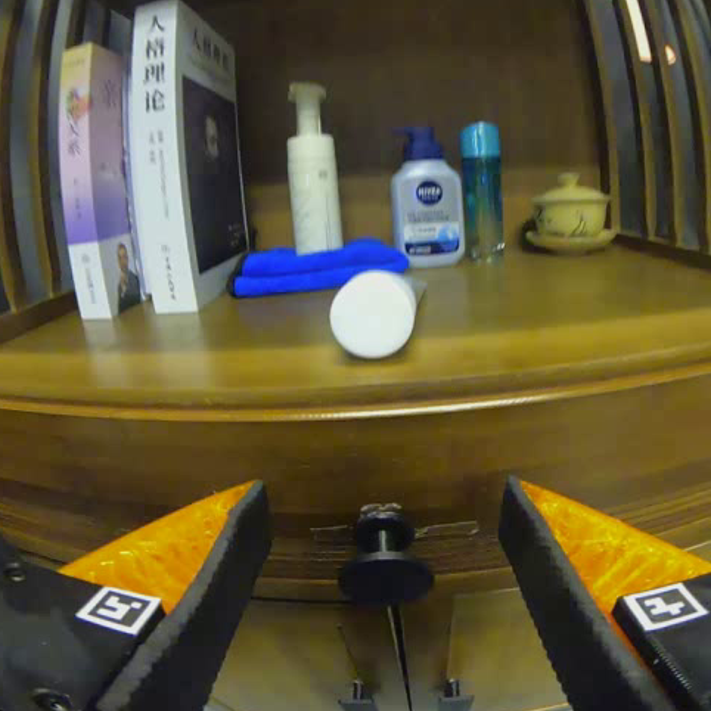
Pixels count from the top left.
range the saucer at (x=570, y=244) to the white pump bottle at (x=313, y=170) - 241mm
the folded blue cloth depth (from camera) - 359mm
distant one of the white cylinder, the saucer - the saucer
the white cylinder breadth - 37mm
farthest of the slim blue bottle at (x=483, y=189) and the drawer - the slim blue bottle
the blue-capped pump bottle at (x=427, y=199) distance to camera - 398mm
